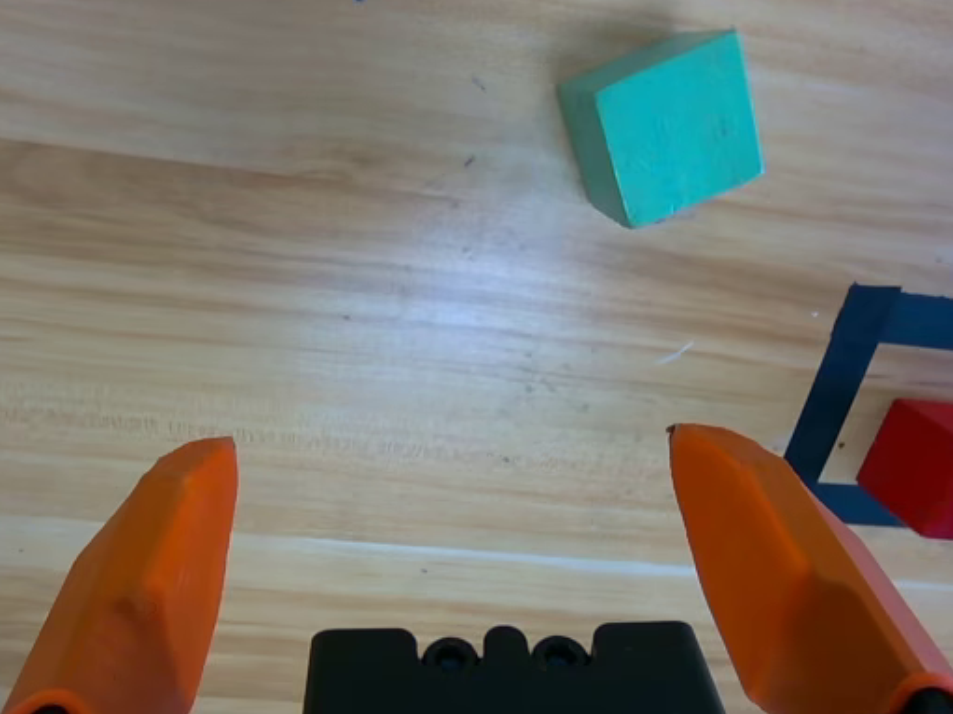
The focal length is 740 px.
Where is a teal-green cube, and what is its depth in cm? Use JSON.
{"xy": [664, 125], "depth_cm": 19.8}
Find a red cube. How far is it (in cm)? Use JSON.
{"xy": [935, 468], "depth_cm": 26.8}
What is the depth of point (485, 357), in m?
0.267
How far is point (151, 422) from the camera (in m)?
0.269
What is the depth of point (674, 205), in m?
0.208
